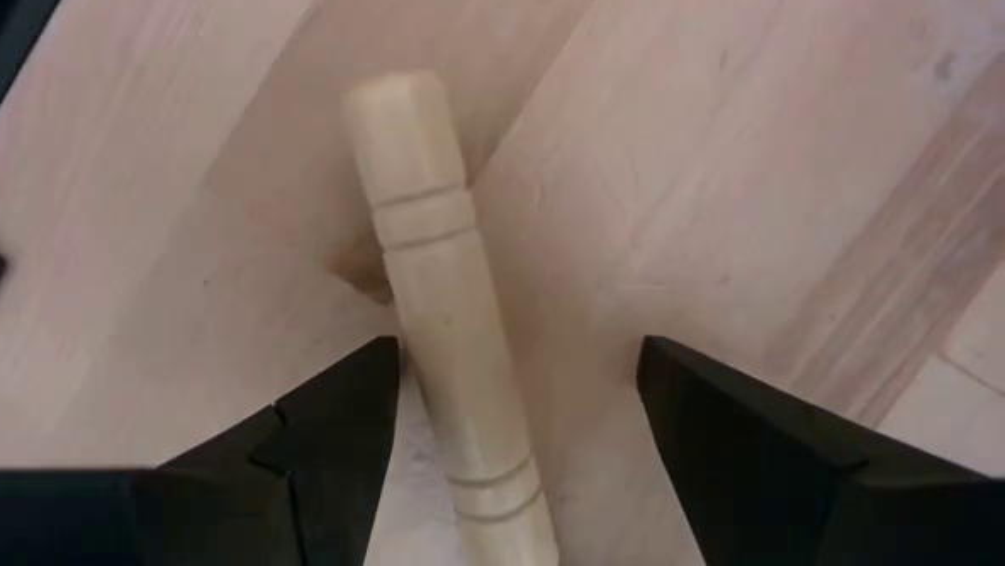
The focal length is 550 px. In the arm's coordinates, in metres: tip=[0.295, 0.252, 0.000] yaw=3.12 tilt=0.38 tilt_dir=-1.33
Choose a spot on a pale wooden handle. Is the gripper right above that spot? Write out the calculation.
Pale wooden handle: at (437, 313)
Spot straight below the gripper: (517, 356)
Offset right in the image: about -0.014 m
Offset up in the image: about 0.010 m
Image right, in the arm's axes = (cos(yaw), sin(yaw)) = (cos(3.12), sin(3.12)) = (-1.000, 0.022)
Image up, in the arm's axes = (-sin(yaw), cos(yaw)) = (-0.022, -1.000)
Move = offset right * image right + offset up * image up = -0.014 * (-1.000, 0.022) + 0.010 * (-0.022, -1.000) = (0.014, -0.010) m
Target = tip + move = (0.295, 0.252) + (0.014, -0.010) = (0.309, 0.242) m
Length of the move = sqrt(0.014^2 + (-0.010)^2) = 0.017 m
Lined up (within 0.02 m)? 0.017 < 0.02, so yes
